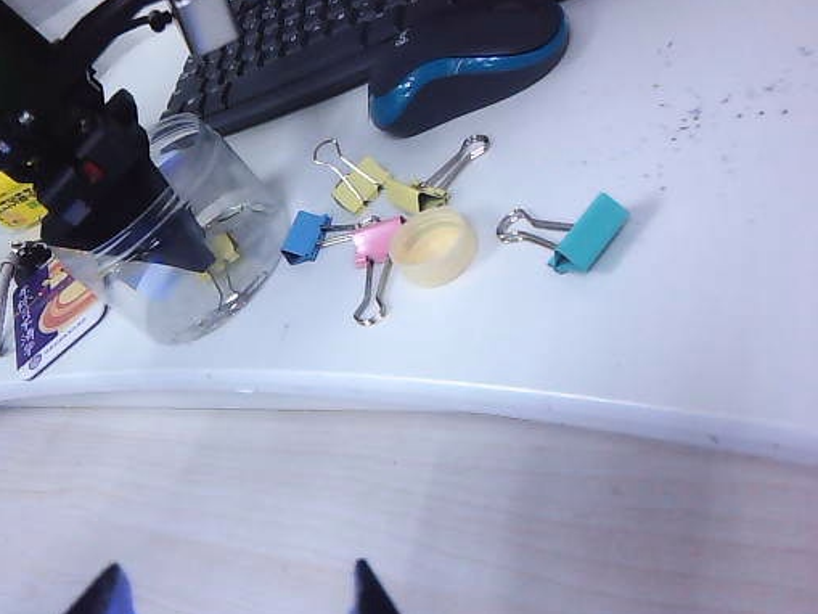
Question: Suppose the blue computer mouse seen at (455, 63) gets towed away from the teal clip seen at (605, 217). Which side of the blue computer mouse seen at (455, 63) is at the back, left or right? Return JSON.
Answer: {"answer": "right"}

Question: Looking at this photo, which side of the teal clip seen at (605, 217) holds the pink clip seen at (373, 237), right or left? Return JSON.
Answer: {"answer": "left"}

